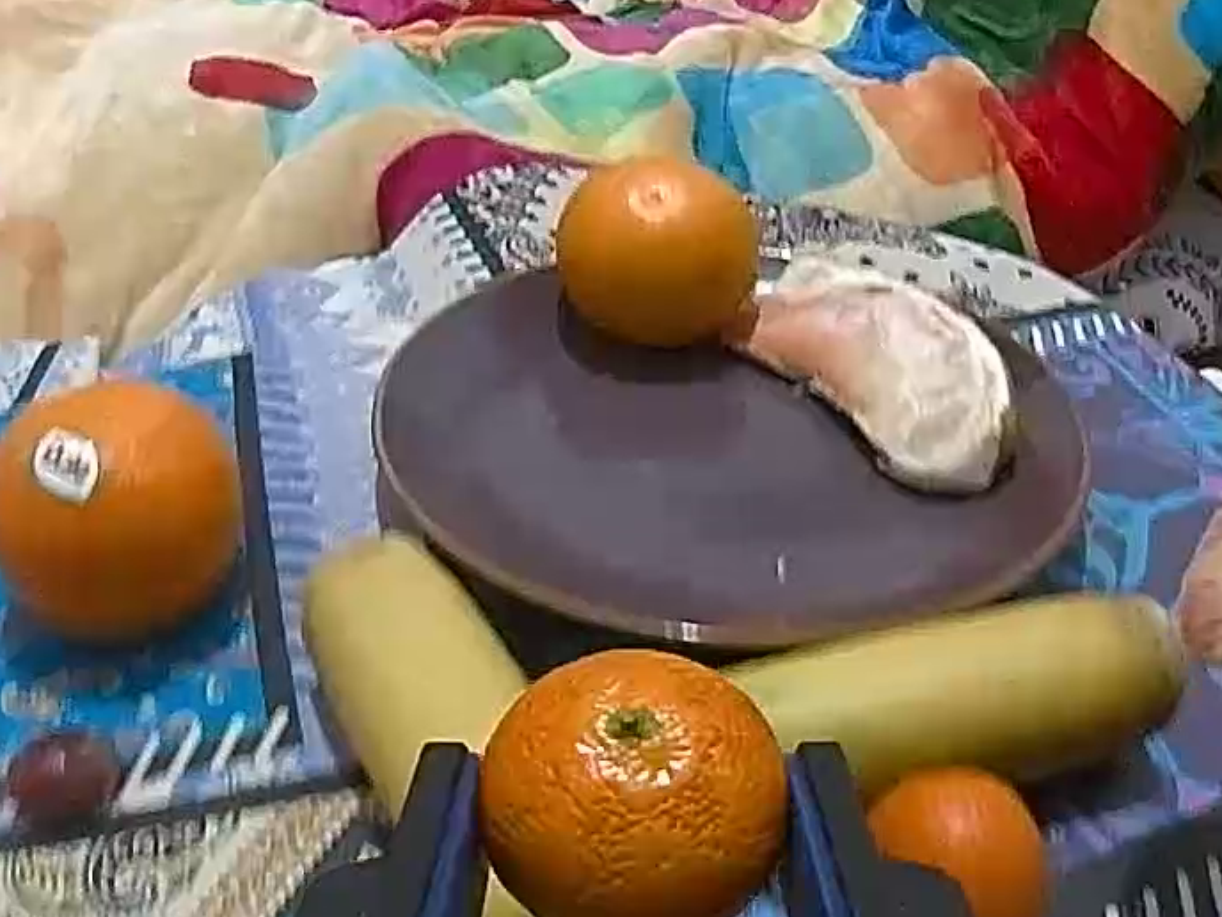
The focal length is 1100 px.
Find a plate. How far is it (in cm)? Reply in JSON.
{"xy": [668, 496], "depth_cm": 28.7}
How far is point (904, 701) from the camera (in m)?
0.197
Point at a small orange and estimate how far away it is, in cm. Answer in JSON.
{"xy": [629, 784], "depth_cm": 10.5}
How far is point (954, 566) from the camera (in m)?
0.257
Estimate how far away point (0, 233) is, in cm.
48.4
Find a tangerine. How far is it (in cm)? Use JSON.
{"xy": [658, 239], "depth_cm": 32.1}
